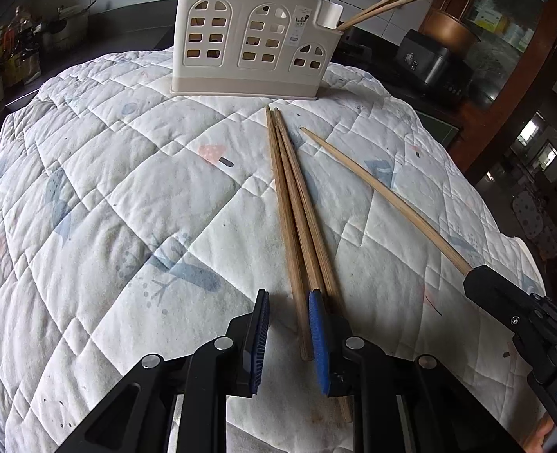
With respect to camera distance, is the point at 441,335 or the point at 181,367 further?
the point at 441,335

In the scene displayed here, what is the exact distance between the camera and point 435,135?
0.743 meters

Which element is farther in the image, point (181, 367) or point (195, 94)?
point (195, 94)

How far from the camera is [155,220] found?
5.41 inches

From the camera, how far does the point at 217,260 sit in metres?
0.133

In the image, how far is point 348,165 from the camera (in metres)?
0.212

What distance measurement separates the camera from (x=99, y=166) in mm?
151

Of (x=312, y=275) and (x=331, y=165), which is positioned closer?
(x=312, y=275)

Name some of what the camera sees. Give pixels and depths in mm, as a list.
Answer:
- cream utensil holder (248, 53): 213 mm

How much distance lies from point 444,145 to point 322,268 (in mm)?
1015

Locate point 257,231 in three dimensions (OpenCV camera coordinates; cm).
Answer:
(-1.3, 0.3, 15.1)

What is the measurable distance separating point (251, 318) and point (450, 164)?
38.5 cm

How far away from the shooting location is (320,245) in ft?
0.491

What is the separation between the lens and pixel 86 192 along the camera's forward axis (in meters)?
0.135

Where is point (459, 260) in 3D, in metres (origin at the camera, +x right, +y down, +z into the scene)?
(0.103, 0.019, 0.109)

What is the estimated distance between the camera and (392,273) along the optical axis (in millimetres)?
156

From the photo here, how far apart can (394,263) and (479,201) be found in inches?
9.70

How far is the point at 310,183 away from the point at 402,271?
0.322ft
